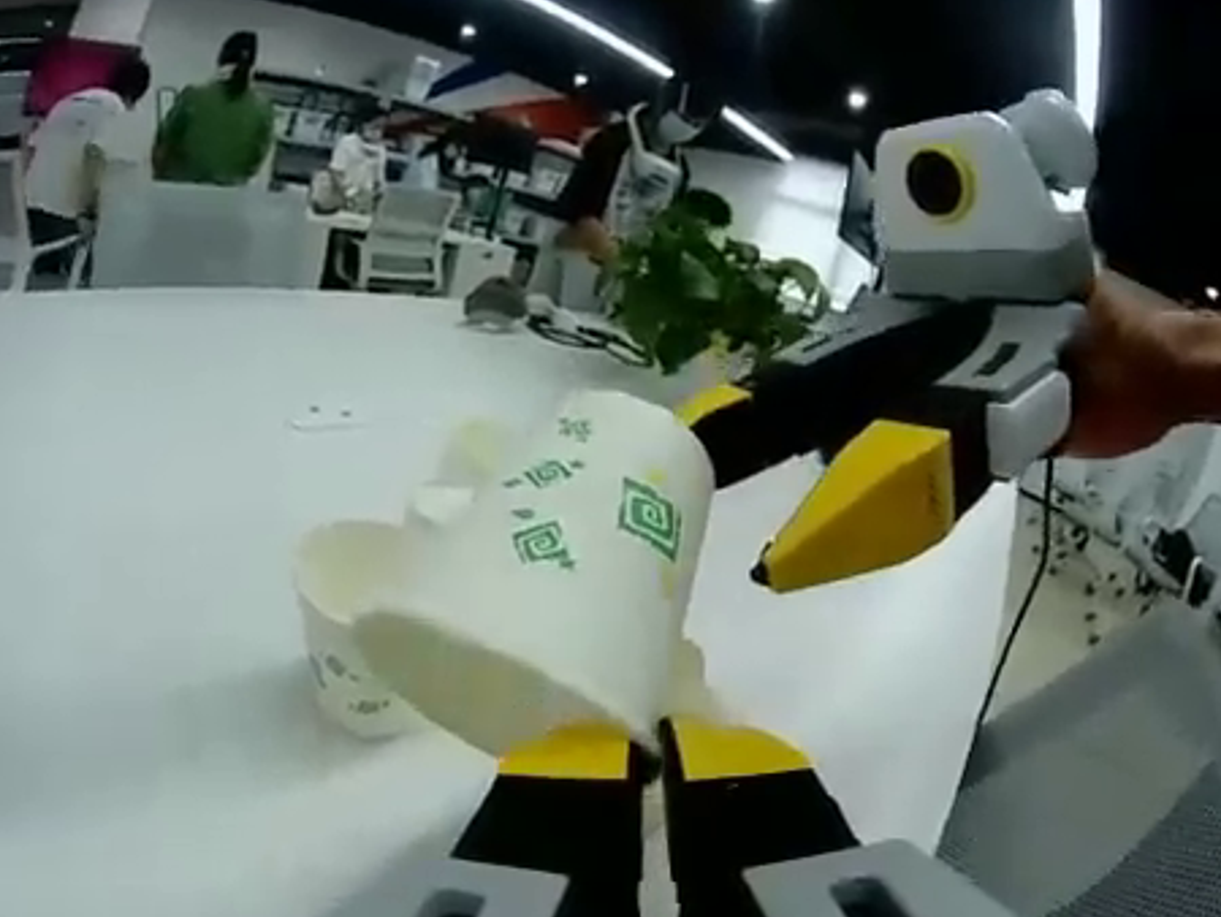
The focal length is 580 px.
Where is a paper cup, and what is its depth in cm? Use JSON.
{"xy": [530, 622], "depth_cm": 9.3}
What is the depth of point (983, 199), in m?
0.146
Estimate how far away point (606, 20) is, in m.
3.686
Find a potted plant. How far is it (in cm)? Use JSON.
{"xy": [693, 291], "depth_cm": 81.6}
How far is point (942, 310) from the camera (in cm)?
17.8
